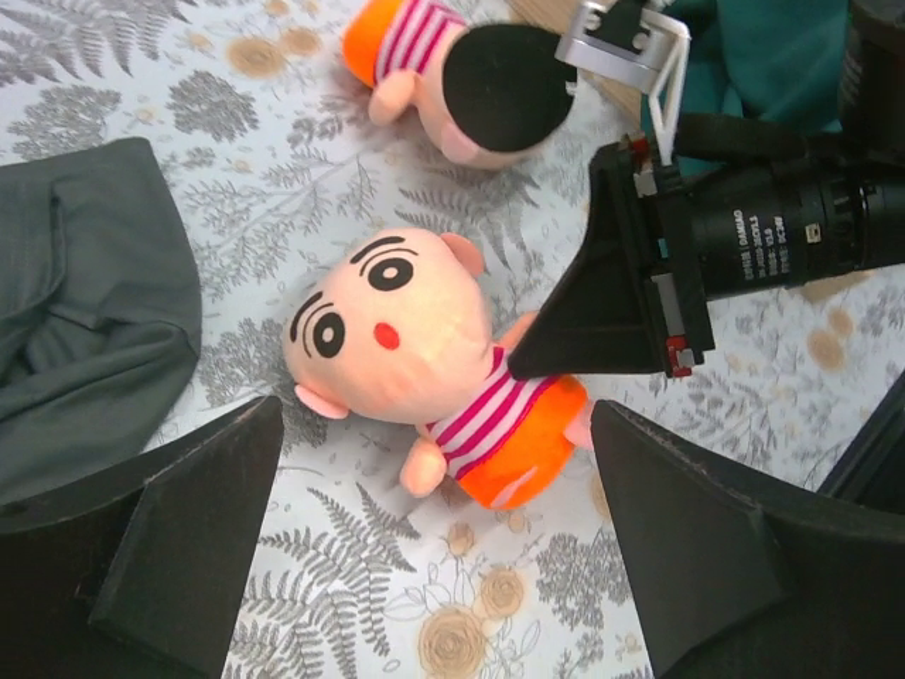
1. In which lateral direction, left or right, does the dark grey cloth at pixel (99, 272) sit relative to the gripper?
left
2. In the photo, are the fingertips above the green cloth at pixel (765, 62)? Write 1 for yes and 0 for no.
0
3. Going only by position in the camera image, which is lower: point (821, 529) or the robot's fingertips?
point (821, 529)
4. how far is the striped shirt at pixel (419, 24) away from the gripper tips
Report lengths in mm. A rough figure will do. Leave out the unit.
326
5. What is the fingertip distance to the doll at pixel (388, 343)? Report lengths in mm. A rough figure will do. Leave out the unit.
122
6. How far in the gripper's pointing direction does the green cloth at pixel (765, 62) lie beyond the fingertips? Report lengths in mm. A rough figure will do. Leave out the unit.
347
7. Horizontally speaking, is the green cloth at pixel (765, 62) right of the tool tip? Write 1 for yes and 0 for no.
1
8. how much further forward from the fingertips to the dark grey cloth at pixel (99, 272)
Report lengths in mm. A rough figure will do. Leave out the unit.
156
